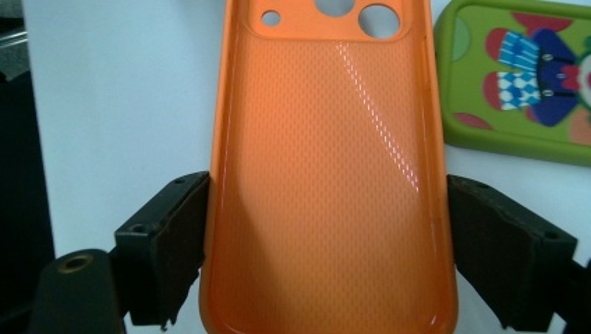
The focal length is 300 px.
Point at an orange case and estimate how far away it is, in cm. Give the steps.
Pixel: (329, 260)
Edges: (212, 167), (443, 167)
Span in pixels = 443 − 212 = 231 px
True span ≈ 6.6 cm
Depth = focal length × true span / span in pixels = 300 × 6.6 / 231 = 8.6 cm
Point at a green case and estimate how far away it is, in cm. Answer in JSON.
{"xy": [513, 43], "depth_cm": 13.7}
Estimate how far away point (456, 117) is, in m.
0.128
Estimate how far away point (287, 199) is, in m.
0.090
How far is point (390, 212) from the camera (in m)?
0.089
